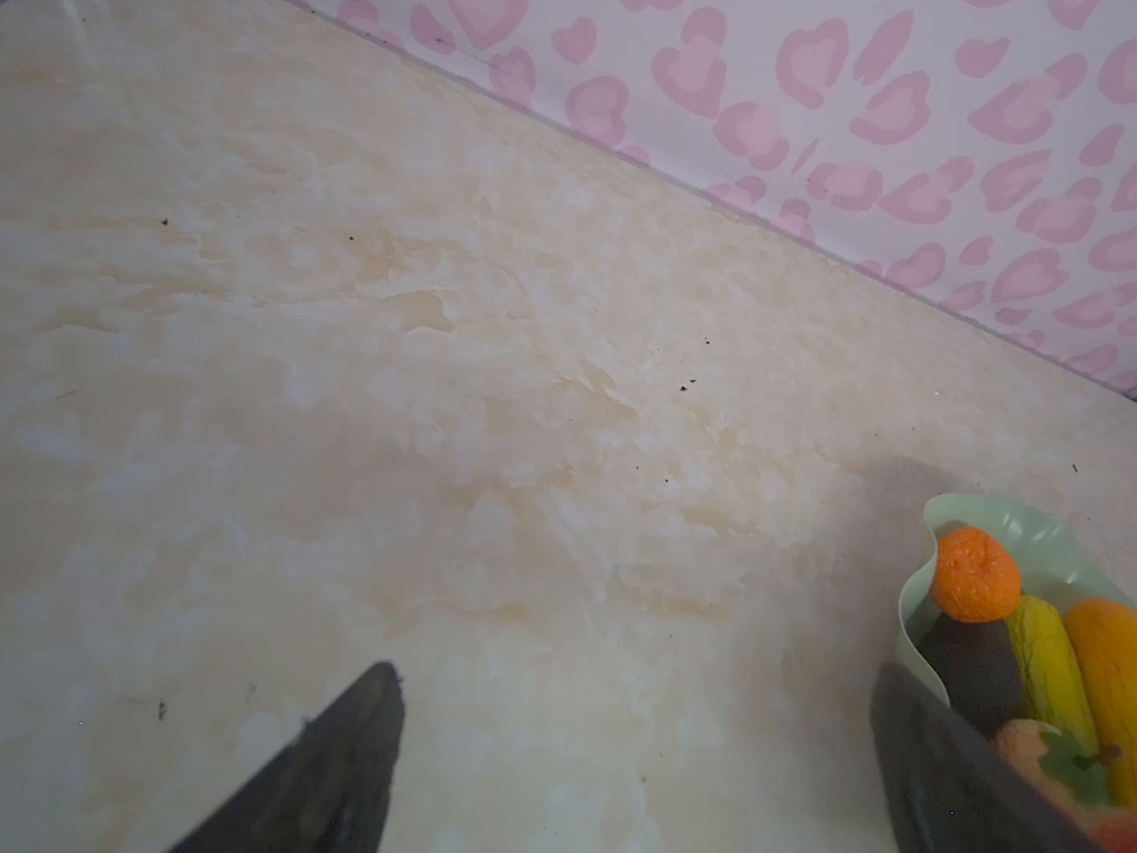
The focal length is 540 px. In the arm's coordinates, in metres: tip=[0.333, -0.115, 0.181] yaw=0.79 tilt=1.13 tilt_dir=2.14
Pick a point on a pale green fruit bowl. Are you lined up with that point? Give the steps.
Pale green fruit bowl: pixel (1062, 576)
Spot straight below the gripper: (457, 753)
Offset right in the picture ≈ 0.383 m
Offset up in the picture ≈ 0.098 m
Picture right, in the arm's axes = (cos(yaw), sin(yaw)) = (cos(0.79), sin(0.79)) = (0.704, 0.710)
Picture up, in the arm's axes = (-sin(yaw), cos(yaw)) = (-0.710, 0.704)
Move = offset right × picture right + offset up × picture up = 0.383 × (0.704, 0.710) + 0.098 × (-0.710, 0.704) = (0.200, 0.341) m
Goal = tip + move = (0.333, -0.115) + (0.200, 0.341) = (0.533, 0.226) m
Distance to move = √(0.200² + 0.341²) = 0.395 m
Lined up (within 0.02 m)? 0.395 ≥ 0.02, so no
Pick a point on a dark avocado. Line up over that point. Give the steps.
Dark avocado: pixel (967, 653)
Spot straight below the gripper: (457, 753)
Offset right in the picture ≈ 0.267 m
Offset up in the picture ≈ 0.045 m
Picture right, in the arm's axes = (cos(yaw), sin(yaw)) = (cos(0.79), sin(0.79)) = (0.704, 0.710)
Picture up, in the arm's axes = (-sin(yaw), cos(yaw)) = (-0.710, 0.704)
Move = offset right × picture right + offset up × picture up = 0.267 × (0.704, 0.710) + 0.045 × (-0.710, 0.704) = (0.156, 0.221) m
Goal = tip + move = (0.333, -0.115) + (0.156, 0.221) = (0.489, 0.106) m
Distance to move = √(0.156² + 0.221²) = 0.271 m
Lined up already (within 0.02 m)? 0.271 ≥ 0.02, so no
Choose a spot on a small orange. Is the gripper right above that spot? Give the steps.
Small orange: pixel (978, 583)
Spot straight below the gripper: (457, 753)
Offset right in the picture ≈ 0.268 m
Offset up in the picture ≈ 0.077 m
Picture right, in the arm's axes = (cos(yaw), sin(yaw)) = (cos(0.79), sin(0.79)) = (0.704, 0.710)
Picture up, in the arm's axes = (-sin(yaw), cos(yaw)) = (-0.710, 0.704)
Move = offset right × picture right + offset up × picture up = 0.268 × (0.704, 0.710) + 0.077 × (-0.710, 0.704) = (0.134, 0.244) m
Goal = tip + move = (0.333, -0.115) + (0.134, 0.244) = (0.467, 0.129) m
Distance to move = √(0.134² + 0.244²) = 0.278 m
Lined up (within 0.02 m)? 0.278 ≥ 0.02, so no
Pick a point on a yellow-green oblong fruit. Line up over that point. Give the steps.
Yellow-green oblong fruit: pixel (1041, 642)
Spot straight below the gripper: (457, 753)
Offset right in the picture ≈ 0.338 m
Offset up in the picture ≈ 0.056 m
Picture right, in the arm's axes = (cos(yaw), sin(yaw)) = (cos(0.79), sin(0.79)) = (0.704, 0.710)
Picture up, in the arm's axes = (-sin(yaw), cos(yaw)) = (-0.710, 0.704)
Move = offset right × picture right + offset up × picture up = 0.338 × (0.704, 0.710) + 0.056 × (-0.710, 0.704) = (0.198, 0.279) m
Goal = tip + move = (0.333, -0.115) + (0.198, 0.279) = (0.531, 0.164) m
Distance to move = √(0.198² + 0.279²) = 0.342 m
Lined up already (within 0.02 m)? 0.342 ≥ 0.02, so no
